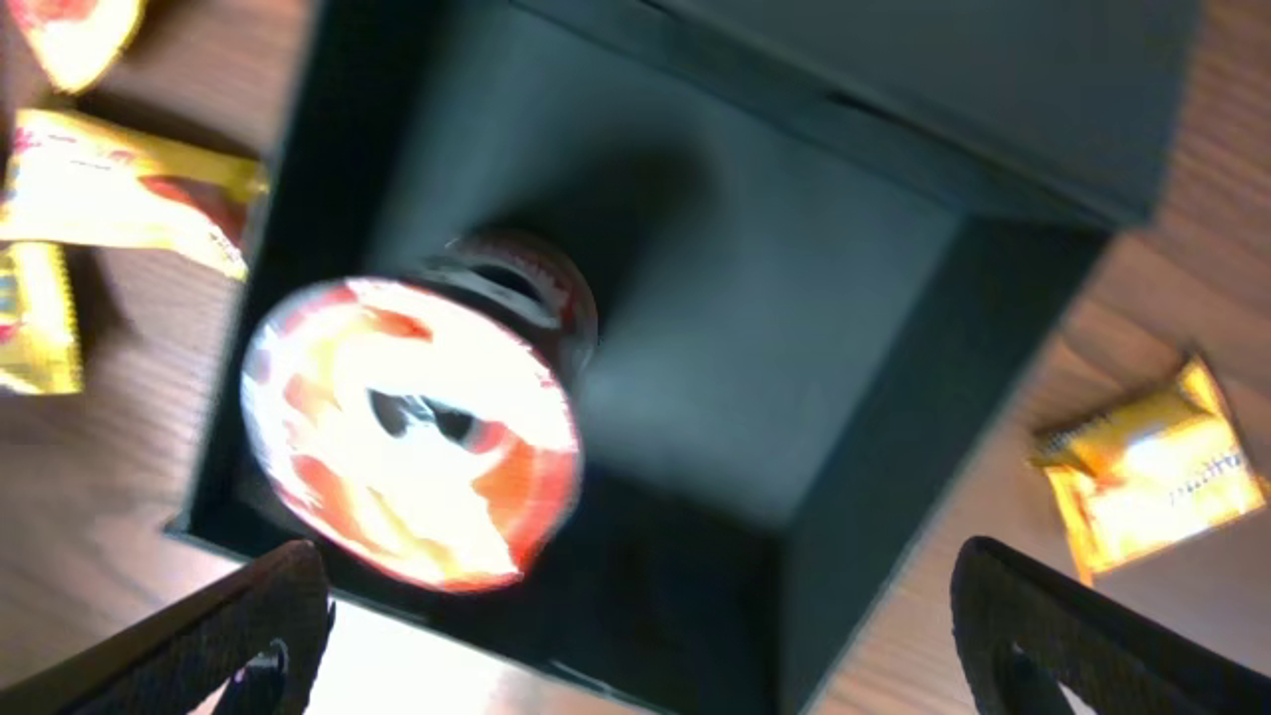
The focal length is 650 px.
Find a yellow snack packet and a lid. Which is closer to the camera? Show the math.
Yellow snack packet: pixel (1154, 483), depth: about 22.8 cm
Lid: pixel (412, 429), depth: about 13.7 cm
Depths: 13.7 < 22.8
Closer: lid
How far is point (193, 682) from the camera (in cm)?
7.2
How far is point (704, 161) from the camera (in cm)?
22.5
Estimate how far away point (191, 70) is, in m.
0.223
